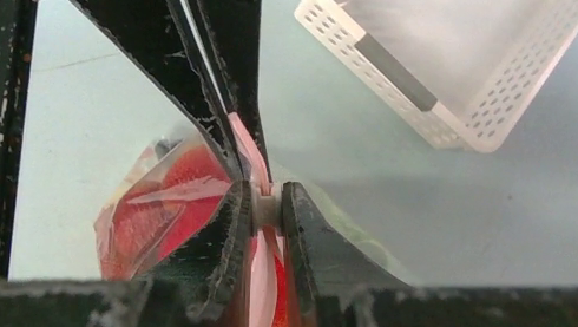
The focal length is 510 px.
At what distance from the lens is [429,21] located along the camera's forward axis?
509 mm

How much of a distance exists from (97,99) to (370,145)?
25.0 centimetres

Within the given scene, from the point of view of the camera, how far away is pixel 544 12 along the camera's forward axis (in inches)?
20.85

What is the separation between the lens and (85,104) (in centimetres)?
41.8

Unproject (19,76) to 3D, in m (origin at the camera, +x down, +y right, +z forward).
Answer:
(-0.072, -0.224, 0.407)

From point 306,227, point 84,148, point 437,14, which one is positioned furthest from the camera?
point 437,14

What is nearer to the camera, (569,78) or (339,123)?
(339,123)

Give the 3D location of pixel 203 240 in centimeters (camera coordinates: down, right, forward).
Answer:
(1.4, -1.6, 9.7)

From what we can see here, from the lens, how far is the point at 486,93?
0.503 m

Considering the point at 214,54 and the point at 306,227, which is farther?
the point at 214,54

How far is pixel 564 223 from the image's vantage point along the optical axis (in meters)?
0.535

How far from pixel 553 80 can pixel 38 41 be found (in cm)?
51.4

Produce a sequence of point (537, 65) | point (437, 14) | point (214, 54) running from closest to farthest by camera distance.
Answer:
1. point (214, 54)
2. point (537, 65)
3. point (437, 14)

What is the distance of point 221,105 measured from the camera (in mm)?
141

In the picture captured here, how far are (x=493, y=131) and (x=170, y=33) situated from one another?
378mm

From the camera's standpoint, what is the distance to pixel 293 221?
11.0 centimetres

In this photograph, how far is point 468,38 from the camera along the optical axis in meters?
0.520

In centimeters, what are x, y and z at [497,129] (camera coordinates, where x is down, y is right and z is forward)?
(-2.9, 17.6, 43.5)

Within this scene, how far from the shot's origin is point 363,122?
0.484 meters

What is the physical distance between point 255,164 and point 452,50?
0.418 m

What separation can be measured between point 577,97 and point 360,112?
255 mm

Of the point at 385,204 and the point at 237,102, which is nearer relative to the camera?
the point at 237,102

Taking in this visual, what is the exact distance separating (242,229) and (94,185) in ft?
1.134
